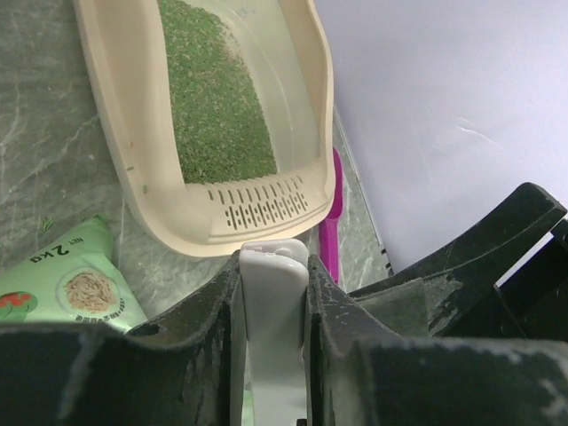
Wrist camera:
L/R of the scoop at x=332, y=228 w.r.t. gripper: Right.
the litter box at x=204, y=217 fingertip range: 0.220m.
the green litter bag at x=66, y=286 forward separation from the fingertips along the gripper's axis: 0.054m.
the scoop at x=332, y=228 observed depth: 0.576m.
